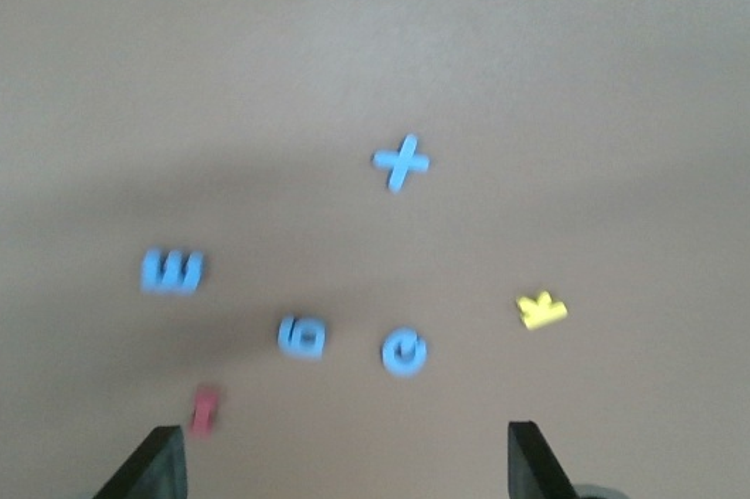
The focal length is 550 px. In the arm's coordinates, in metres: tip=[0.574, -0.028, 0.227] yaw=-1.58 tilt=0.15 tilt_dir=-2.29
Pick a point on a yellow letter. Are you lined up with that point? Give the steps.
Yellow letter: at (542, 308)
Where the gripper would land: (329, 251)
Gap right in the picture ≈ 0.152 m
Gap up in the picture ≈ -0.048 m
Picture right, in the arm's axes = (cos(yaw), sin(yaw)) = (cos(-1.58), sin(-1.58)) = (-0.009, -1.000)
Picture up, in the arm's axes = (-sin(yaw), cos(yaw)) = (1.000, -0.009)
Move = gap right * picture right + gap up * picture up = 0.152 * (-0.009, -1.000) + (-0.048) * (1.000, -0.009) = (-0.049, -0.152) m
New position = tip + move = (0.574, -0.028) + (-0.049, -0.152) = (0.525, -0.180) m
Distance to move = sqrt((-0.049)^2 + (-0.152)^2) = 0.160 m
Lined up (within 0.02 m)? 0.160 >= 0.02, so no
